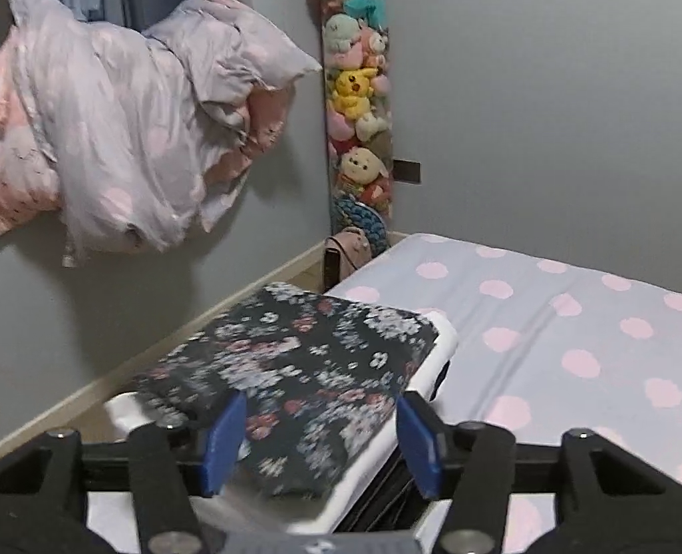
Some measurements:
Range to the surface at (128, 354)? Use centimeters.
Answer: 145.7 cm from the camera.
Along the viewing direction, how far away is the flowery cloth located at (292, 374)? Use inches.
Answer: It's 17.6 in away.
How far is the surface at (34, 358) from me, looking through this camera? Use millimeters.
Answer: About 1182 mm from the camera.
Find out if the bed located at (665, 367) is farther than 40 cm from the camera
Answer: yes
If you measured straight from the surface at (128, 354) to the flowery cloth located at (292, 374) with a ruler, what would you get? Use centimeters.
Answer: Around 119.6 cm, point to point.
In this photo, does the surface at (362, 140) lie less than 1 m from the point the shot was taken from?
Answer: no
